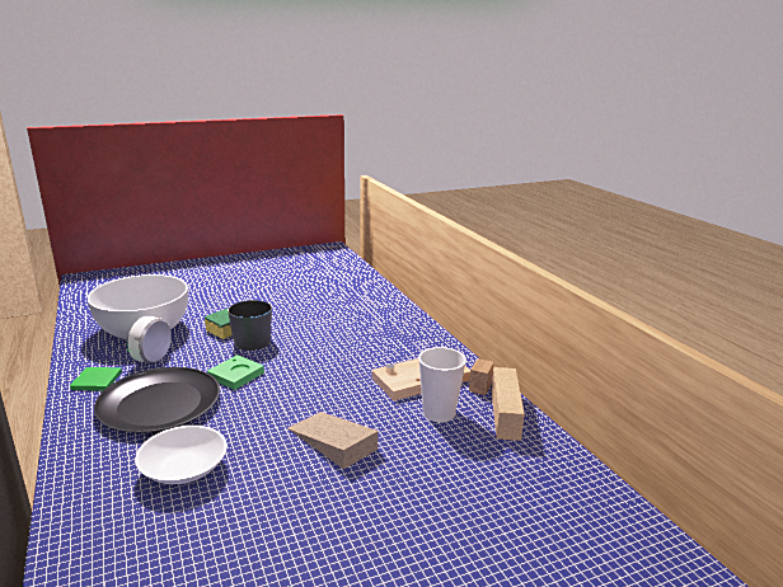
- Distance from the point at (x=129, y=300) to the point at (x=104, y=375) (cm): 27.3
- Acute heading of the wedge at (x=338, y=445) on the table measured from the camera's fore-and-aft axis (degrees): 45
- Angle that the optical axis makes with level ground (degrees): 23
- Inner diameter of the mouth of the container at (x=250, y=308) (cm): 8.2
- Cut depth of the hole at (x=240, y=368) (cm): 0.5
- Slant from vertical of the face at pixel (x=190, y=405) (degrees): 88
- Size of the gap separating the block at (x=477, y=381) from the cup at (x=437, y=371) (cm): 5.7
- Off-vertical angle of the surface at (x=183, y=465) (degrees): 90
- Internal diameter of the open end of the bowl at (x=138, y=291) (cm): 18.4
